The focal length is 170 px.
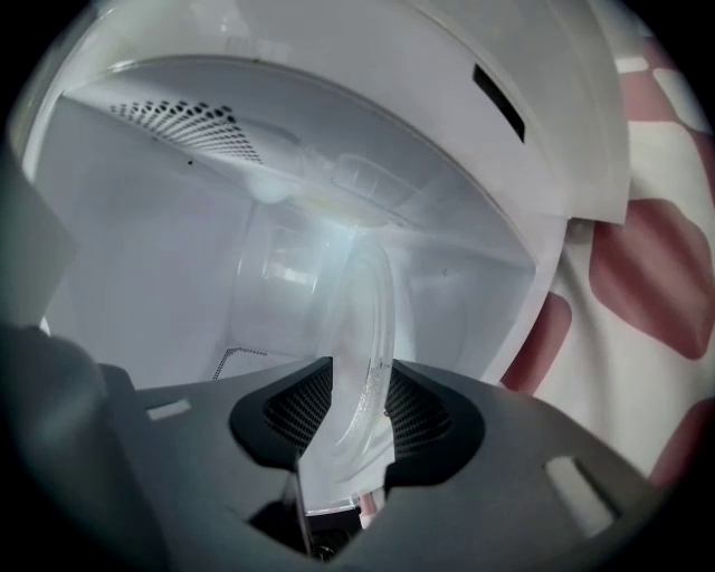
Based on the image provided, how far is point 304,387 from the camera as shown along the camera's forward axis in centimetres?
7.3

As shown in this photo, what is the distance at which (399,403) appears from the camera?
0.080 meters

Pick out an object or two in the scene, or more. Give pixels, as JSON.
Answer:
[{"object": "turntable plate", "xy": [363, 324]}]

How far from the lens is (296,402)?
0.067 meters
